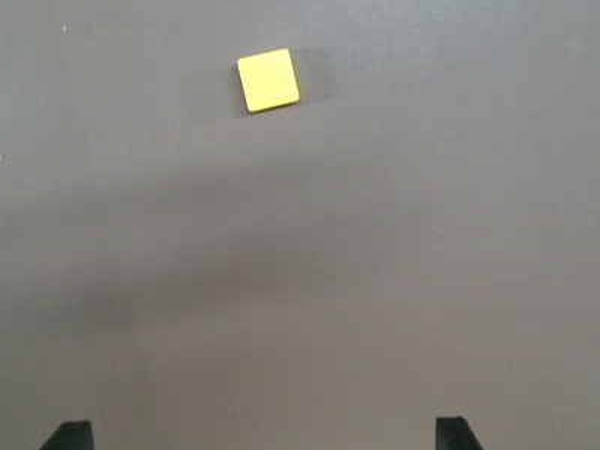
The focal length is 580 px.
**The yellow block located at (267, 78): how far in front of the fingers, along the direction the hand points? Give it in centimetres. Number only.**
41.0

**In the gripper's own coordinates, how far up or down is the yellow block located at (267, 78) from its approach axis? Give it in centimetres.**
14.5 up

